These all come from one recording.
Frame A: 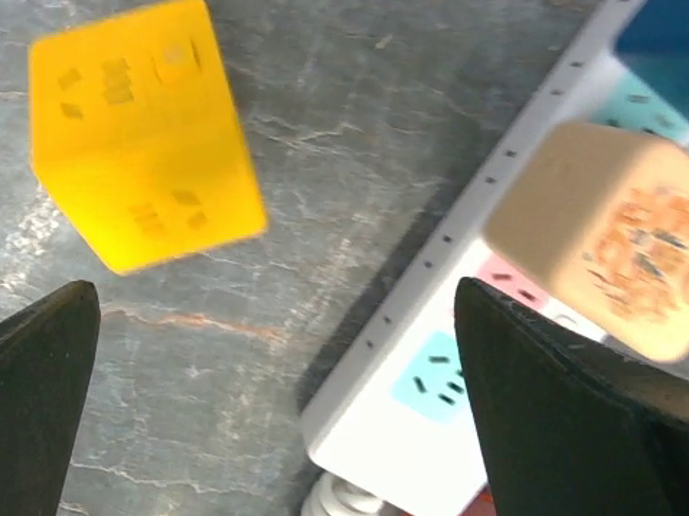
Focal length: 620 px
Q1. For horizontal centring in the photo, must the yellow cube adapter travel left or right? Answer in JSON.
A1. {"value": "right"}

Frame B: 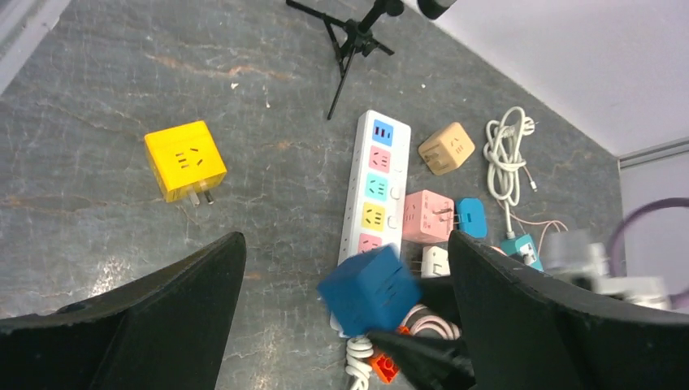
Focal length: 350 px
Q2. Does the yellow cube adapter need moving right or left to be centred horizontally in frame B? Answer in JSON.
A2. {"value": "right"}

